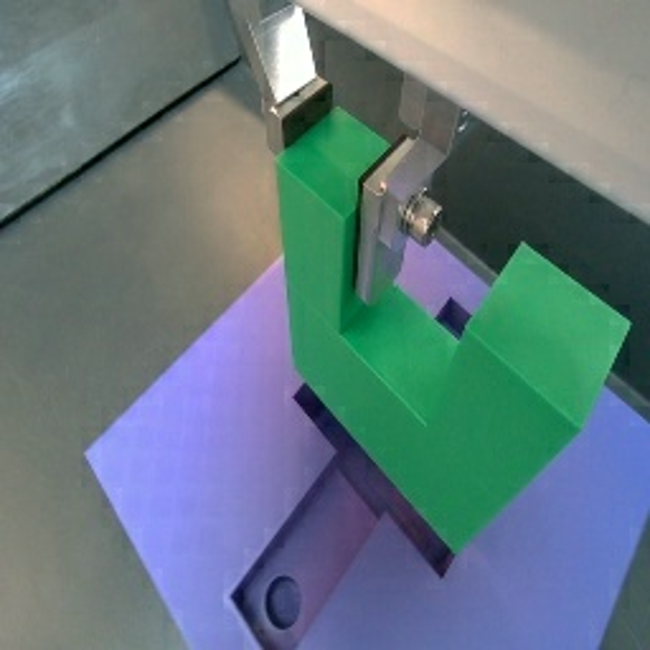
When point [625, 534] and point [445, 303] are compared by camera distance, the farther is point [445, 303].
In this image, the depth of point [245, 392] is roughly 22.7 centimetres.
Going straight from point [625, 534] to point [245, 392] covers 20.3 centimetres.
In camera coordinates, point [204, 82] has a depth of 43.5 centimetres.
